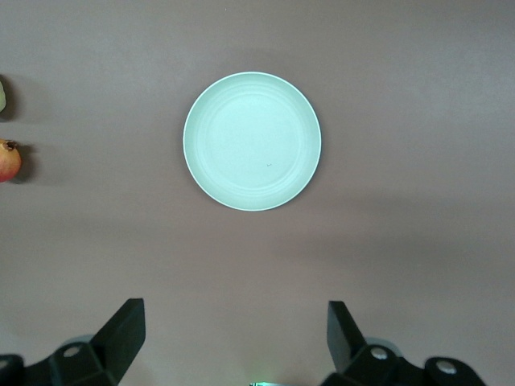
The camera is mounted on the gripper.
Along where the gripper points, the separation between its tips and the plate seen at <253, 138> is 38 centimeters.
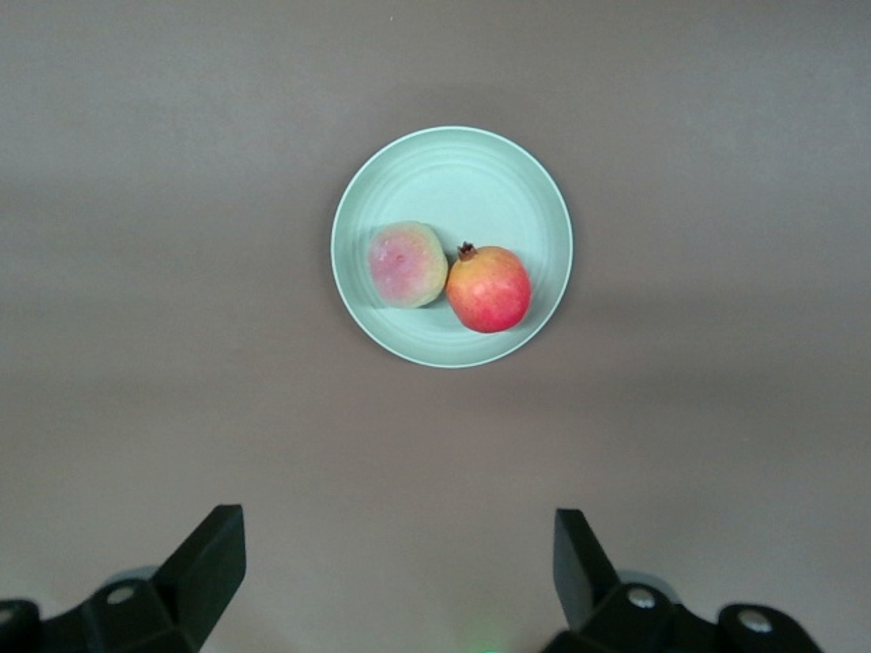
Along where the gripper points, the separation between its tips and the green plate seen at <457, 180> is 35 centimeters.
